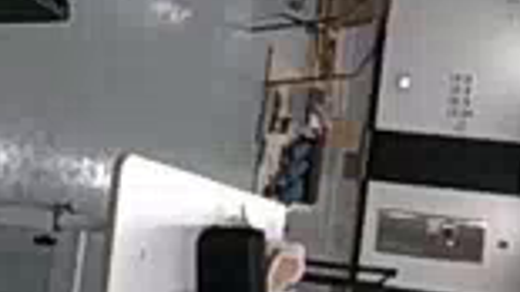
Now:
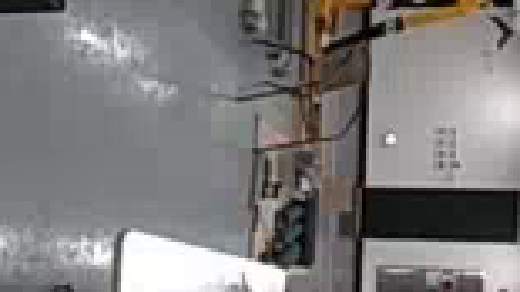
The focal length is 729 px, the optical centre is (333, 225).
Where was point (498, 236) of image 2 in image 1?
[503, 188]
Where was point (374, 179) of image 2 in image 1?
[384, 122]
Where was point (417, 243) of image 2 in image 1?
[422, 189]
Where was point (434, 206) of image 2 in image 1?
[442, 153]
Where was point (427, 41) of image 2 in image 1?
out of view
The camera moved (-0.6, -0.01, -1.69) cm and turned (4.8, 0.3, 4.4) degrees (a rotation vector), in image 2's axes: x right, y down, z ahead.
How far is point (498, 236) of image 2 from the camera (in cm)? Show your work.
In image 1: (503, 188)
Lens distortion: small
Corrected for the turn = (503, 188) rotated by (-4.8, -0.3, -4.4) degrees = (498, 236)
Disparity in x = 498 - 498 = 0 px, too small to triangulate
Depth by eye ≈ 971.1 cm
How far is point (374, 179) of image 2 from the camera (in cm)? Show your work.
In image 1: (384, 122)
Lens distortion: small
Corrected for the turn = (384, 122) rotated by (-4.8, -0.3, -4.4) degrees = (374, 180)
Disparity in y = 180 - 179 = 1 px, too small to triangulate
Depth by eye ≈ 992.5 cm
